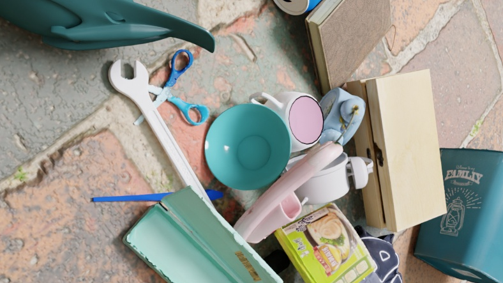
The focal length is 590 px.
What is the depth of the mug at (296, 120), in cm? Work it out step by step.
Edge pixels: (250, 101), (318, 102)
Physical span parallel to the image plane: about 10.0 cm
Span in pixels = sqrt((318 - 250)^2 + (102 - 101)^2) = 68 px
Distance from the camera = focal length * physical span / span in pixels = 590 * 10.0 / 68 = 86.8 cm
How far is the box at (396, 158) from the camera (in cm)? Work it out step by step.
Edge pixels: (388, 76), (408, 228)
Physical span parallel to the image plane: about 25.5 cm
Span in pixels = sqrt((408 - 388)^2 + (228 - 76)^2) = 153 px
Distance from the camera = focal length * physical span / span in pixels = 590 * 25.5 / 153 = 98.3 cm
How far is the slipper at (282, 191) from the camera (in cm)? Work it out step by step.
Edge pixels: (245, 240), (340, 145)
Physical span parallel to the image plane: about 18.1 cm
Span in pixels = sqrt((340 - 245)^2 + (240 - 145)^2) = 134 px
Distance from the camera = focal length * physical span / span in pixels = 590 * 18.1 / 134 = 79.7 cm
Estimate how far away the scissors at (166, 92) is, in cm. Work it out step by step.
Edge pixels: (187, 49), (188, 122)
Physical span parallel to the image plane: about 9.6 cm
Span in pixels = sqrt((188 - 187)^2 + (122 - 49)^2) = 73 px
Distance from the camera = focal length * physical span / span in pixels = 590 * 9.6 / 73 = 77.6 cm
